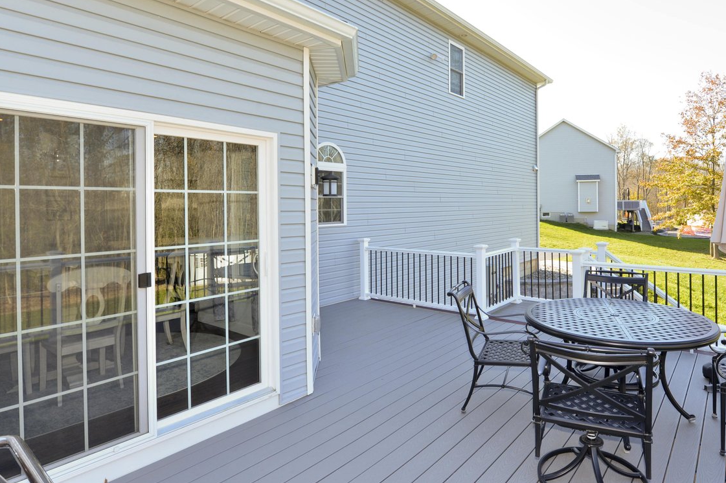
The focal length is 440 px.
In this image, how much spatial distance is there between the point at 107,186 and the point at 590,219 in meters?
24.6

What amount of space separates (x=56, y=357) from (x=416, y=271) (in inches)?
256

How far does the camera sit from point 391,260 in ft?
24.2

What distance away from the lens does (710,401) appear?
10.3 feet

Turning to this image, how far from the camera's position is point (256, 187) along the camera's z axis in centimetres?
341

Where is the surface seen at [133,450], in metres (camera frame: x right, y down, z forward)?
(-1.29, 1.18, 2.87)

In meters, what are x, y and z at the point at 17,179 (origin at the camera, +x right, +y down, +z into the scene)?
(-1.70, -0.32, 2.46)

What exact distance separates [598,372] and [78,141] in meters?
4.09

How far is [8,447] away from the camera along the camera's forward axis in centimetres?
177

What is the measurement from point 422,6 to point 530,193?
265 inches

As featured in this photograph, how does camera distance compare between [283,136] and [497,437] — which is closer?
[497,437]

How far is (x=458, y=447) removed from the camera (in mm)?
2850

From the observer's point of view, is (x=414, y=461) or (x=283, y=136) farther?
(x=283, y=136)

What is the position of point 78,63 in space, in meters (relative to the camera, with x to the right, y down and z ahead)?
(-1.50, -0.96, 2.54)

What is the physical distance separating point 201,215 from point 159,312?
65cm

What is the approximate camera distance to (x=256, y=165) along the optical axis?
134 inches

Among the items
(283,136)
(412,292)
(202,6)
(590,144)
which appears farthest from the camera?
(590,144)

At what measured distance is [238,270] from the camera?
3376mm

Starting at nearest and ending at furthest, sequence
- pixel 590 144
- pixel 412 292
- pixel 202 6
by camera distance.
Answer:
pixel 202 6
pixel 412 292
pixel 590 144

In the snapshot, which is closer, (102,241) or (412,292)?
(102,241)

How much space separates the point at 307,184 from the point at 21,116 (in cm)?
177

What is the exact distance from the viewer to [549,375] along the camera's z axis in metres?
3.39

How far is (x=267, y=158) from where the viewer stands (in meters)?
3.43
